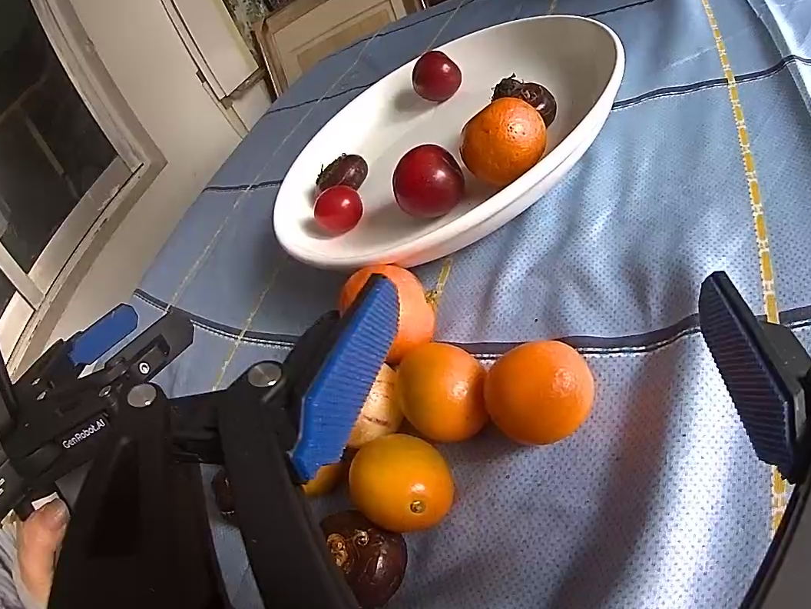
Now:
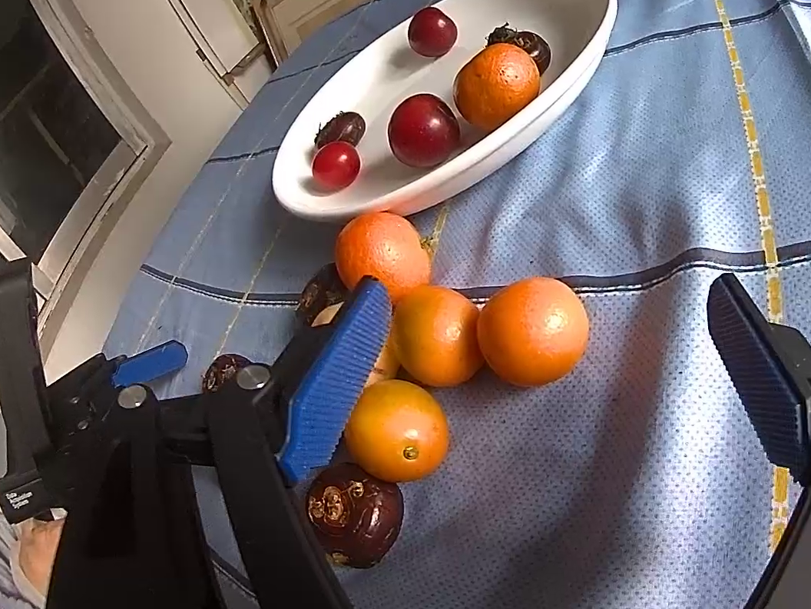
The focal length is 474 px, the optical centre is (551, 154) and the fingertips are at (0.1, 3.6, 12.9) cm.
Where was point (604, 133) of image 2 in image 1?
[609, 192]
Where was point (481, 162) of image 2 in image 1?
[488, 220]
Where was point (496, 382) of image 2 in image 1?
[500, 439]
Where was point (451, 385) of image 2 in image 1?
[456, 440]
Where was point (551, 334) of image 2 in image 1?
[556, 388]
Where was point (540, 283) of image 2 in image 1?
[545, 342]
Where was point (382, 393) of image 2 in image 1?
[386, 447]
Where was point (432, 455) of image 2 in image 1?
[438, 508]
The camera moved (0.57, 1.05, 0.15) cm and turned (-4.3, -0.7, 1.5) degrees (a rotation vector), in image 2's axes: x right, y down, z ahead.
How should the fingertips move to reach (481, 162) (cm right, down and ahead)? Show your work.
In image 1: (488, 220)
Lens distortion: small
With the camera's turn undone = (488, 220) rotated by (4.3, 0.7, -1.5) degrees = (496, 186)
Disparity in y = 186 - 162 = 24 px
Pixels from centre = 186 - 154 = 32 px
Depth = (focal length × move down - pixels from centre × move ahead) / disparity = (474 × 1.05 - 32 × 0.15) / 24 = (497.7 - 4.8) / 24 = 492.9 / 24 = 20.5 cm
Right of the camera = (x - centre x) × depth / focal length = (481 - 551) × 20.5 / 474 = -3.0 cm
Down from the camera = (y - centre y) × depth / focal length = (162 - 154) × 20.5 / 474 = 0.3 cm
From the fingertips = (right, down, depth) - fingertips = (-3.0, 0.3, 20.5) - (0.1, 3.6, 12.9) = (-3.1, -3.3, 7.6) cm
Would closing now pinch that exact spot? no
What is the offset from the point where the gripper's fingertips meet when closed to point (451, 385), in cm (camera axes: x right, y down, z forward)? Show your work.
In image 1: (456, 440)
Lens distortion: too large to triangulate
Depth by eye ≈ 15.2 cm
Right of the camera ≈ -3.6 cm
Down from the camera ≈ 8.2 cm
From the fingertips = (right, down, depth) - fingertips = (-3.6, 8.2, 15.2) - (0.1, 3.6, 12.9) = (-3.7, 4.6, 2.3) cm
Would closing now pinch that exact spot? no
